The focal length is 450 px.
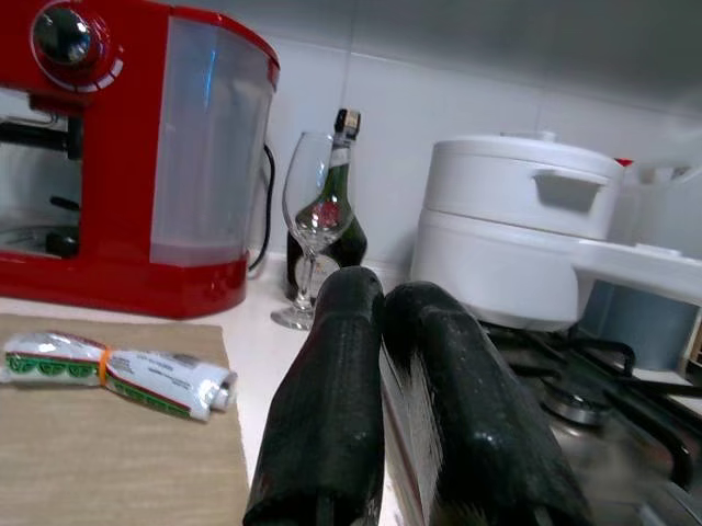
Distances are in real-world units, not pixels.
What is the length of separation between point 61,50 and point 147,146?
96 millimetres

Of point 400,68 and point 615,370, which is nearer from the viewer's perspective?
point 615,370

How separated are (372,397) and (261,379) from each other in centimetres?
28.0

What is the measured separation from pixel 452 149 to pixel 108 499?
1.267 ft

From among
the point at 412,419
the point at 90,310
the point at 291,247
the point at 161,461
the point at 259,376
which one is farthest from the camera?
the point at 291,247

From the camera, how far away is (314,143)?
1.431 feet

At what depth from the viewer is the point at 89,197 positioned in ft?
1.305

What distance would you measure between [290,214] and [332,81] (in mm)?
249

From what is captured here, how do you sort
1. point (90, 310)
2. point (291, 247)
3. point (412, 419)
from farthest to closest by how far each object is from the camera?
point (291, 247) > point (90, 310) > point (412, 419)

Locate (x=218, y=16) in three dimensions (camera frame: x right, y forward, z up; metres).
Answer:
(-0.108, 0.376, 0.207)

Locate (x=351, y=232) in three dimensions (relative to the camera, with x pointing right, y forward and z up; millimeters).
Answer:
(7, 522, 30)

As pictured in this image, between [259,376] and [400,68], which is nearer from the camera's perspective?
[259,376]

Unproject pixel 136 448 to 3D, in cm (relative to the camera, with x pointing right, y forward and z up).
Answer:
(-10.5, 22.1, -9.6)

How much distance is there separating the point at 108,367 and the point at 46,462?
70 mm

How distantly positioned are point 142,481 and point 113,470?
0.016 metres

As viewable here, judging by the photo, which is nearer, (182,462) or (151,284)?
(182,462)

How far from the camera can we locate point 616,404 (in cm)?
28.7

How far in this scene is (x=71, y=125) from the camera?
436mm

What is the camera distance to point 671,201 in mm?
477

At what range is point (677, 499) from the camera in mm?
184

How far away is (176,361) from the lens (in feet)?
0.874

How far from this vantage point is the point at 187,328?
398mm

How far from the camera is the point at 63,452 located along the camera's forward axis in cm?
21.1
